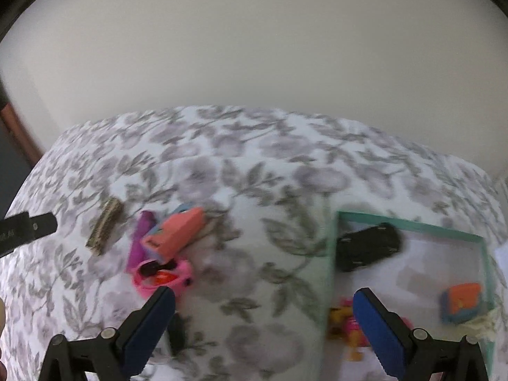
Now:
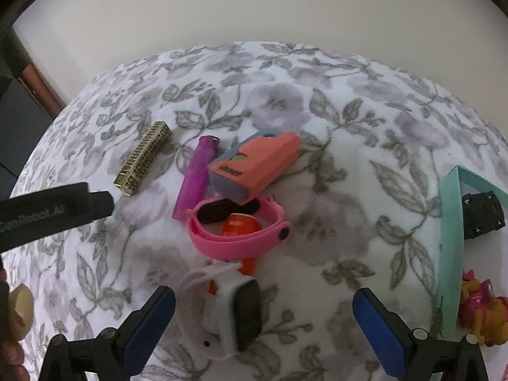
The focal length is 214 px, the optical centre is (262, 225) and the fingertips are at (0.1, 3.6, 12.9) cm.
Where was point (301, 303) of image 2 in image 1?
[207, 327]
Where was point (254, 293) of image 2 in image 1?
[176, 321]
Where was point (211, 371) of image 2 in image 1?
[156, 375]
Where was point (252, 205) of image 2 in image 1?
[171, 264]
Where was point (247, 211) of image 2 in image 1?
[168, 268]
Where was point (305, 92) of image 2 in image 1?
[219, 163]
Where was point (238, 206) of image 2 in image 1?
[162, 265]
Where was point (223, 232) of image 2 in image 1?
[155, 282]
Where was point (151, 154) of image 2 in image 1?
[110, 223]
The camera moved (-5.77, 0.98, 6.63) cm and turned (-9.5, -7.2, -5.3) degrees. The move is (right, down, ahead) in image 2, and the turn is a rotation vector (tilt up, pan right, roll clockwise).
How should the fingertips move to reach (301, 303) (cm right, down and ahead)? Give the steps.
Same point in image 1: (207, 327)
Lens distortion: too large to triangulate
Estimated depth ~ 12.4 cm
Right of the camera ~ 2.4 cm
Down from the camera ~ 4.8 cm
Offset = (right, down, depth) - fingertips = (2.4, 4.8, 12.4) - (0.1, 3.6, 12.9) = (2.3, 1.2, -0.5) cm
Between the fingers? maybe
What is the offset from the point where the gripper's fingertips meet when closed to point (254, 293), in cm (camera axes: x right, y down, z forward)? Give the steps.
Same point in image 1: (176, 321)
Lens distortion: too large to triangulate
Estimated depth ~ 11.9 cm
Right of the camera = (x - centre x) * depth / focal length = (254 - 262) * 11.9 / 214 = -0.4 cm
Down from the camera = (y - centre y) * depth / focal length = (293 - 225) * 11.9 / 214 = 3.8 cm
Offset = (right, down, depth) - fingertips = (-0.4, 3.8, 11.9) - (0.1, 3.6, 12.9) = (-0.5, 0.2, -1.0) cm
Between the fingers? yes
